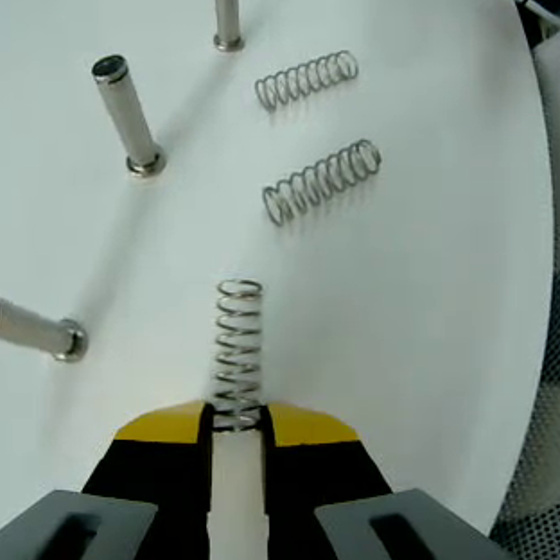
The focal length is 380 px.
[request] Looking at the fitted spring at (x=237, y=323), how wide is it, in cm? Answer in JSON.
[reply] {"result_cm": 1.5}
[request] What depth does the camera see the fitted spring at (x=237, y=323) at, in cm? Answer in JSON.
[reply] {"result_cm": 13.5}
